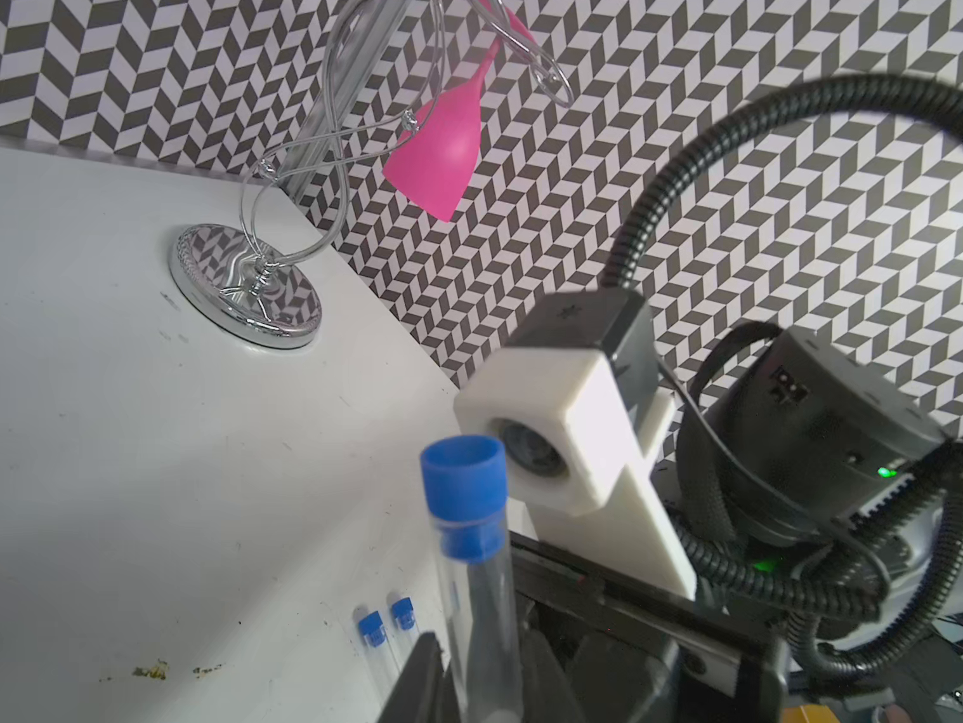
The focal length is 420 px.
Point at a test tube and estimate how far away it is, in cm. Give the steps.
Location: (472, 572)
Opposite edges: (441, 597), (513, 592)
Apparent size = √((513 - 441)² + (597 - 592)²) = 72 px
Physical size ≈ 1.3 cm
Distance = focal length · physical size / apparent size = 420 · 1.3 / 72 = 7.6 cm
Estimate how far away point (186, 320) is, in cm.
37.1
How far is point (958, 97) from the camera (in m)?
0.094
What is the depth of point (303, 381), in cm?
42.8
